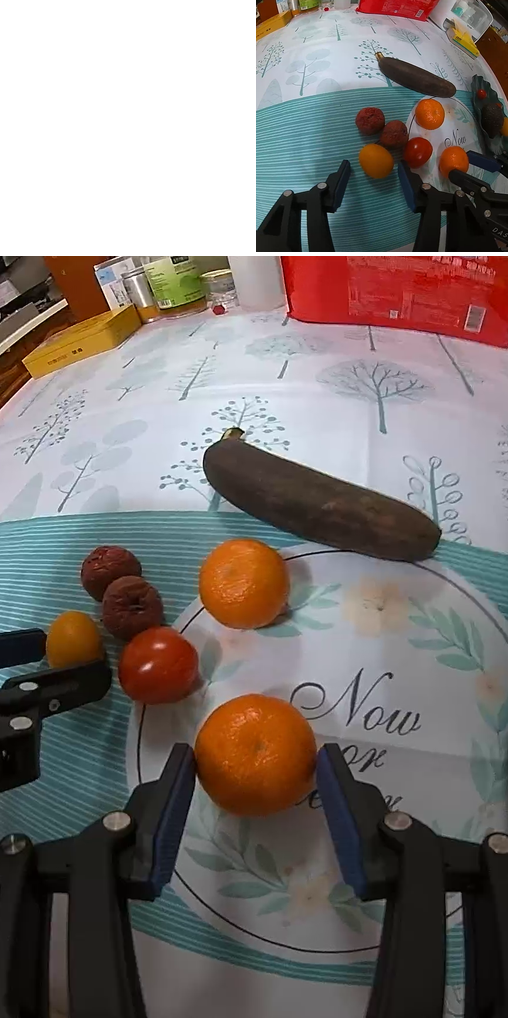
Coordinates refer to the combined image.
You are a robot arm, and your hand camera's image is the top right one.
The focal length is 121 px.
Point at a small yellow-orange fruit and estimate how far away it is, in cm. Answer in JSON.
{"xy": [376, 160], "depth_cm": 10.5}
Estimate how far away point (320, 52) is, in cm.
16.3
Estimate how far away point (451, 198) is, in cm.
6.2
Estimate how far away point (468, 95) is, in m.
0.20
